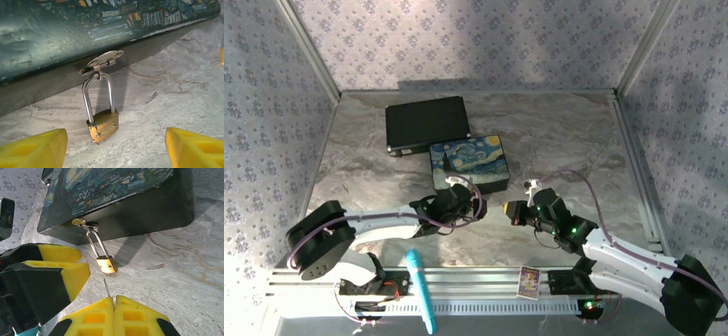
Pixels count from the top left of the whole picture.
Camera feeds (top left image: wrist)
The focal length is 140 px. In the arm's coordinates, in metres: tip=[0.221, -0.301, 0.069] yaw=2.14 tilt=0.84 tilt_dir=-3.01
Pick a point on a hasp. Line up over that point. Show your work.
Hasp: pixel (104, 59)
Spot straight below the gripper: (99, 132)
Gap right in the picture ~ -0.017 m (measured in the arm's xy plane; from this camera angle, the point appears right of the landing spot)
Gap up in the picture ~ 0.043 m
Picture right, in the arm's axes = (cos(yaw), sin(yaw)) = (cos(2.14), sin(2.14)) = (-0.539, 0.842)
Picture up, in the arm's axes = (-sin(yaw), cos(yaw)) = (-0.842, -0.539)
Move = gap right * picture right + gap up * picture up = -0.017 * (-0.539, 0.842) + 0.043 * (-0.842, -0.539) = (-0.027, -0.037) m
Goal = tip + move = (0.221, -0.301) + (-0.027, -0.037) = (0.194, -0.338) m
Length of the move = sqrt((-0.027)**2 + (-0.037)**2) = 0.046 m
Already lined up (within 0.02 m)? 0.046 >= 0.02, so no
